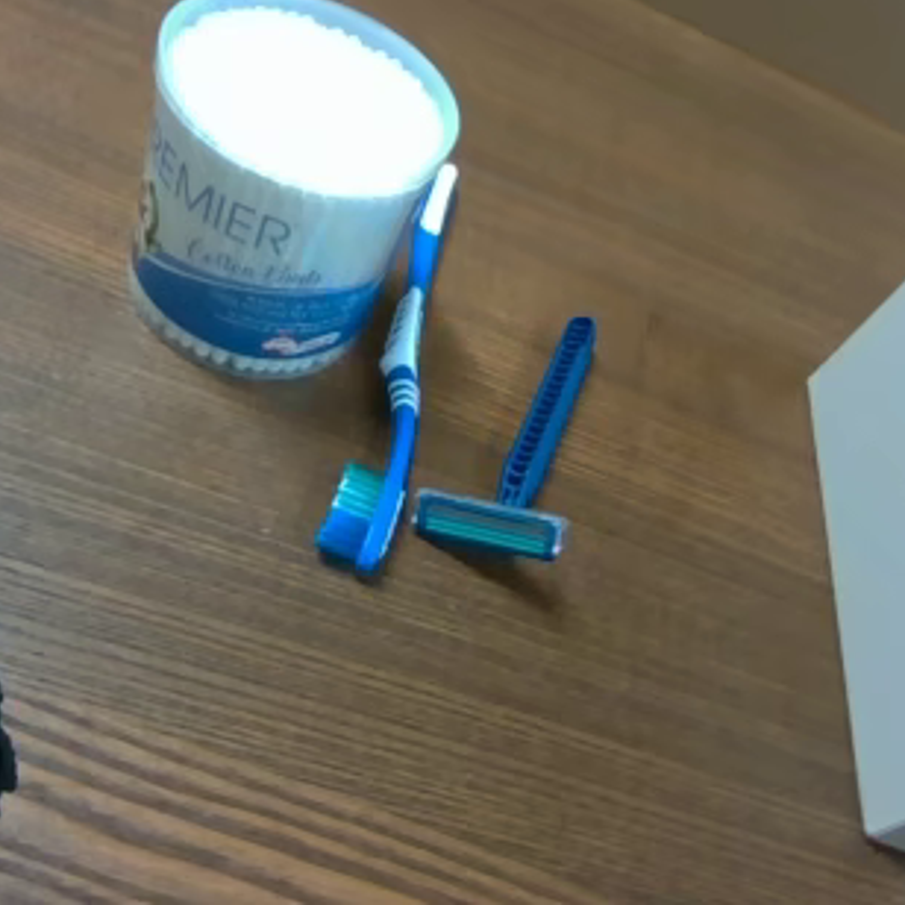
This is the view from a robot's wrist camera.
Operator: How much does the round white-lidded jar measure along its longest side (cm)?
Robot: The real-world length of the round white-lidded jar comes to approximately 10.7 centimeters.
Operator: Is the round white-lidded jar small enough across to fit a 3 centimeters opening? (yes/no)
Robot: No
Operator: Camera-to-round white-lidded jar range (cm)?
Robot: The z-distance from the camera to the round white-lidded jar is 24.7 centimeters.
